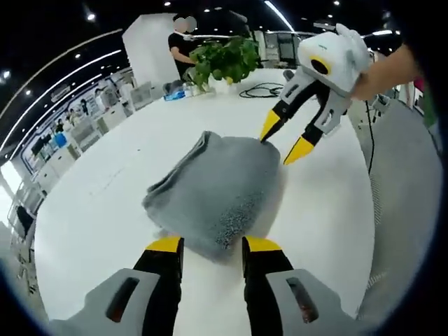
- depth from camera for the grey towel at pixel column 217, row 193
(Unit: centimetres) Roughly is fine. Return JSON.
- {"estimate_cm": 19}
- Order the white table at pixel column 105, row 231 and the plant at pixel column 224, row 59 by distance to the camera: which is closest? Return JSON.
- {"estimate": "white table"}
- How far away from the viewer does the surface at column 216, row 296 sit, in centimetres? Roughly is fine. Return JSON.
- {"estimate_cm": 13}
